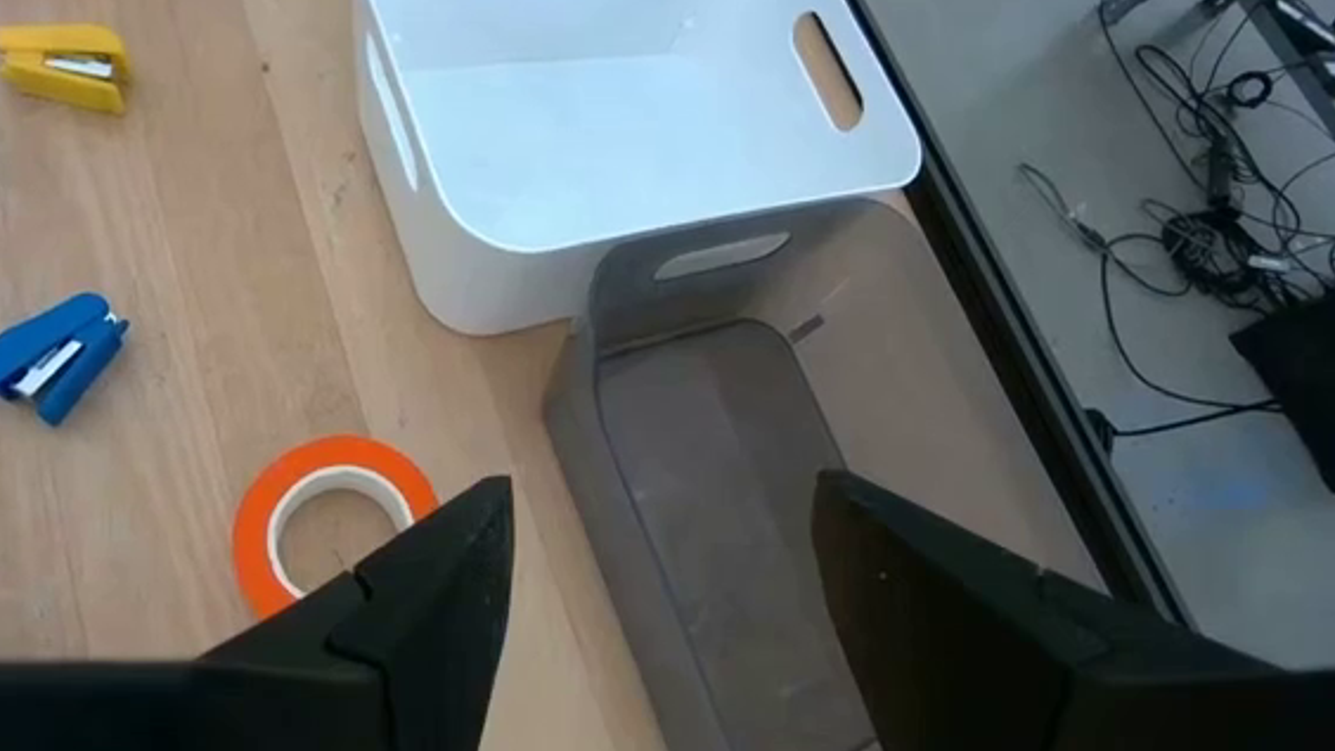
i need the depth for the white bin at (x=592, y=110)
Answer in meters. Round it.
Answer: 0.35 m
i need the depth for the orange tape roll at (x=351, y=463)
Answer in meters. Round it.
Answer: 0.24 m
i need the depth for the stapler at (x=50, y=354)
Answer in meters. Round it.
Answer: 0.23 m
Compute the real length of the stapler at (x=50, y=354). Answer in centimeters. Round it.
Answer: 4 cm
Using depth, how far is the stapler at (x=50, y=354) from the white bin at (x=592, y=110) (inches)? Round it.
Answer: 9 in
